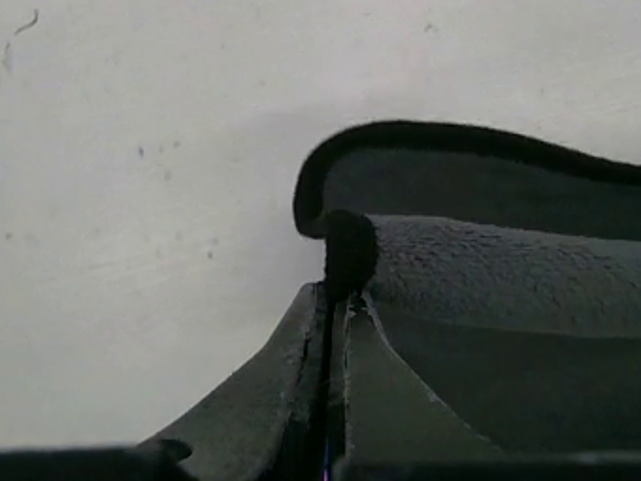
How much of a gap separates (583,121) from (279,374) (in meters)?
0.302

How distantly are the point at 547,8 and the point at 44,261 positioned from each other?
28.3 cm

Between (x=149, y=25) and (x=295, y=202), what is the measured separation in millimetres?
119

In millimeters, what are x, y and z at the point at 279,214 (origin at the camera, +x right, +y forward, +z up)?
(-20, 368, 14)

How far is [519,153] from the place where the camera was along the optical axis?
0.361m

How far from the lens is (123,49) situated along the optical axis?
37.6 cm

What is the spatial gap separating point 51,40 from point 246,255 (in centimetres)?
15.0

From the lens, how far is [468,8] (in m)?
0.363

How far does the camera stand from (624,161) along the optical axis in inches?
13.95

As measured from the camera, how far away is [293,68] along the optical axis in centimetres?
36.9

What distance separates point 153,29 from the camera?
37.5cm

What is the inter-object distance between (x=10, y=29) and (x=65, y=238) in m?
0.112

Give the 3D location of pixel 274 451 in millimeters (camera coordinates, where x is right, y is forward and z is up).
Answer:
(-4, 73, -20)

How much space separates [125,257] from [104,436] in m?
0.086

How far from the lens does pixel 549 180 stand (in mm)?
361

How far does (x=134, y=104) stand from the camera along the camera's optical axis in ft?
1.231

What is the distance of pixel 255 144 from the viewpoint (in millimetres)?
370

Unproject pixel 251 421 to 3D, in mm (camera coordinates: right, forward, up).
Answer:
(-7, 83, -19)
